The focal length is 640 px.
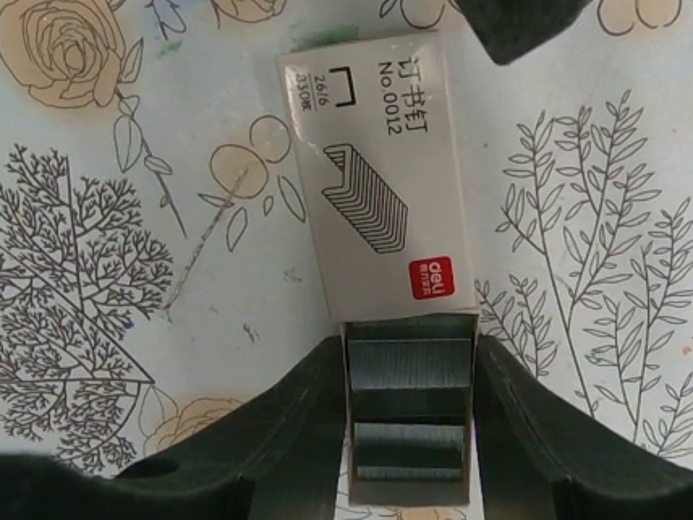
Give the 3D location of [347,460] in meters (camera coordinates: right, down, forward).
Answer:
(0.000, 0.051, 0.162)

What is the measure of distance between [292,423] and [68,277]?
86mm

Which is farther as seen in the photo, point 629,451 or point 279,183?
point 279,183

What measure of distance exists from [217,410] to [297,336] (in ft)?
0.100

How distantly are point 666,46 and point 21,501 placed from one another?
0.425ft

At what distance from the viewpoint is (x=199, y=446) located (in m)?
0.084

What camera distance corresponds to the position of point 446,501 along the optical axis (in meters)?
0.148

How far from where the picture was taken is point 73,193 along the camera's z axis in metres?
0.146

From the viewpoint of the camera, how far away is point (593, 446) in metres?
0.079

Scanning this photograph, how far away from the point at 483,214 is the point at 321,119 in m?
0.041

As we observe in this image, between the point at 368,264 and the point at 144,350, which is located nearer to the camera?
the point at 368,264

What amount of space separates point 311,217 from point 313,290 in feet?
0.086

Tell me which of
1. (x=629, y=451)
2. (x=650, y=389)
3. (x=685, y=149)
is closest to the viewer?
(x=629, y=451)

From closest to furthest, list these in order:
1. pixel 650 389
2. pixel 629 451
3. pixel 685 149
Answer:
pixel 629 451 → pixel 685 149 → pixel 650 389

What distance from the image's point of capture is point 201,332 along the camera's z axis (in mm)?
156

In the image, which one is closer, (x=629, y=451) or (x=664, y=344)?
(x=629, y=451)

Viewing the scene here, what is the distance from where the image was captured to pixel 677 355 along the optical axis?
144 millimetres

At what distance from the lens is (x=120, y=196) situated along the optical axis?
14.5 centimetres

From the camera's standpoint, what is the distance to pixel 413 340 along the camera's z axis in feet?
0.442

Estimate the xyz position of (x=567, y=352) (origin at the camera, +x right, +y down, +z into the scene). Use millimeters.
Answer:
(53, 22, 147)

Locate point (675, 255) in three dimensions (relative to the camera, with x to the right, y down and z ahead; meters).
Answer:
(0.074, -0.001, 0.136)

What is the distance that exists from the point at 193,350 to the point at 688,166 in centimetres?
12.1

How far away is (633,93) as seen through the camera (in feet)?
0.408
